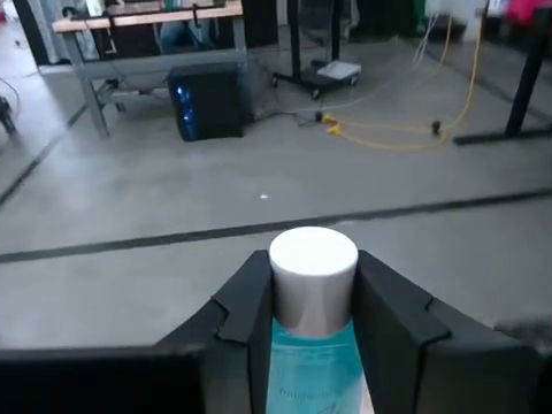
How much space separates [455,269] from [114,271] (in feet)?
4.940

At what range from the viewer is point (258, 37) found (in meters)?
4.673

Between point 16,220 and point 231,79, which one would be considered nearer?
point 16,220

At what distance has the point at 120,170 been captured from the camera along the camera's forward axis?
2.446m

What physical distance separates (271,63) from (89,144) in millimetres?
2051

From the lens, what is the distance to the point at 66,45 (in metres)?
2.502

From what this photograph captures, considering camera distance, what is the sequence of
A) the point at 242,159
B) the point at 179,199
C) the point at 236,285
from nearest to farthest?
the point at 236,285, the point at 179,199, the point at 242,159

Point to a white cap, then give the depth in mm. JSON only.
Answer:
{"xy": [313, 267], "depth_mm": 90}

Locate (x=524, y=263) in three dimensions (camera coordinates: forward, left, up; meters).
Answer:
(1.575, -1.065, -0.243)

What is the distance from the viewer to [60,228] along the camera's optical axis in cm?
198.7

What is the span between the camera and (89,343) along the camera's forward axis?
139.6 centimetres

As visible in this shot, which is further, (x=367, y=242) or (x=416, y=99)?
(x=416, y=99)

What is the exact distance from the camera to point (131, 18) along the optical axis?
241.8 centimetres

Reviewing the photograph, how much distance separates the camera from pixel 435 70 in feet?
11.949

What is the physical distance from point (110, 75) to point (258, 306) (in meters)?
2.987

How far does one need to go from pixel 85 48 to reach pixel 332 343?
3171 millimetres

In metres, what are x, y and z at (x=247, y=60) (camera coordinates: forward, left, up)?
(2.638, 0.199, 1.041)

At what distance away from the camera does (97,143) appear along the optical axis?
9.192 feet
